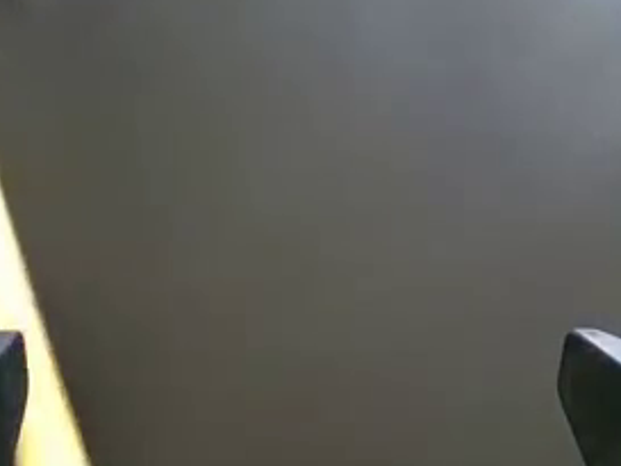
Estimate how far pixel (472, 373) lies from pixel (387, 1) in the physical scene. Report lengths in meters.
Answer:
0.129
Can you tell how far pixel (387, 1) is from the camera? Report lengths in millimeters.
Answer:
246
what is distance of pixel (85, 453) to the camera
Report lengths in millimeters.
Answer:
198
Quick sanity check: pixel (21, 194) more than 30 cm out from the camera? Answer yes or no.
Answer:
No
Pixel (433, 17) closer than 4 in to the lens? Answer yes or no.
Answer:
No
